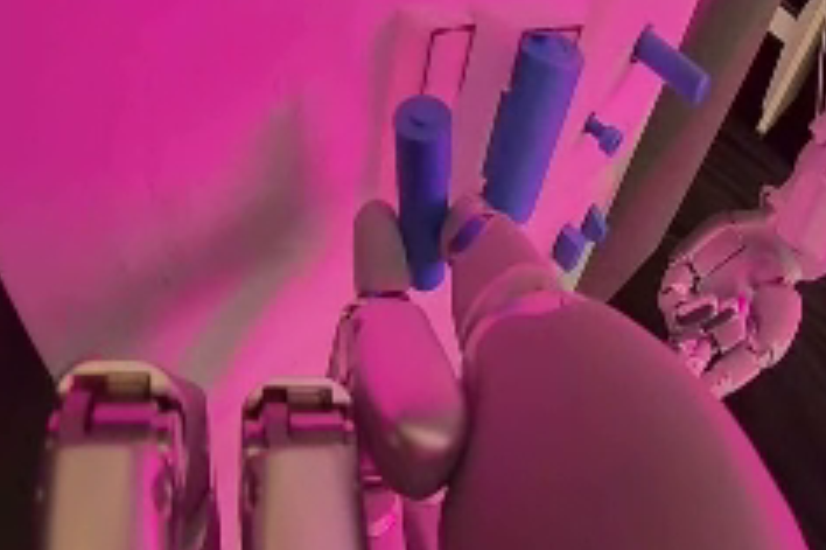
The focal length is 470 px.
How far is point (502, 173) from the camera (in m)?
0.169
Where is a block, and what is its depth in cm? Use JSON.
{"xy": [530, 120], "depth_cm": 15.4}
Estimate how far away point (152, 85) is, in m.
0.080
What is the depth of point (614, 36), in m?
0.215
